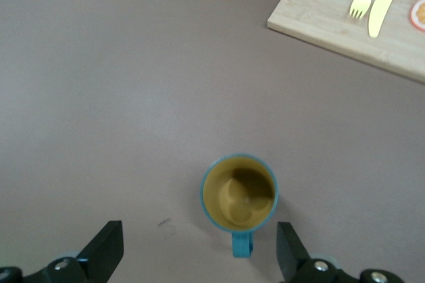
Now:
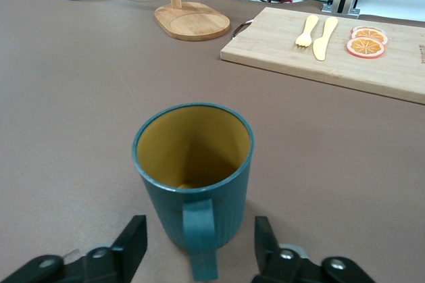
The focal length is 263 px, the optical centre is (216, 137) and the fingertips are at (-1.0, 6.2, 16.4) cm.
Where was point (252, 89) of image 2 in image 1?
[295, 73]
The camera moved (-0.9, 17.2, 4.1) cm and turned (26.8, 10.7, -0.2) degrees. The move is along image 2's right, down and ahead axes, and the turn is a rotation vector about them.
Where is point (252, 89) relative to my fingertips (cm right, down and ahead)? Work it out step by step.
Same point in image 1: (295, 73)
Lens distortion: small
Corrected for the turn = (295, 73) rotated by (-26.8, -10.7, 0.2) degrees = (243, 199)
Disparity in y = 199 - 89 = 110 px
Pixels from centre = 199 - 137 = 62 px
Depth = (focal length · move down - pixels from centre · move ahead) / disparity = (263 · 17.2 - 62 · 4.1) / 110 = (4523.6 - 254.2) / 110 = 4269.4 / 110 = 38.8 cm
Right of the camera = (x - centre x) · depth / focal length = (252 - 216) · 38.8 / 263 = 5.3 cm
Down from the camera = (y - centre y) · depth / focal length = (89 - 137) · 38.8 / 263 = -7.1 cm
From the fingertips = (right, down, depth) - fingertips = (5.3, -7.1, 38.8) - (-1.0, 6.2, 16.4) = (6.3, -13.3, 22.4) cm
Between the fingers? no
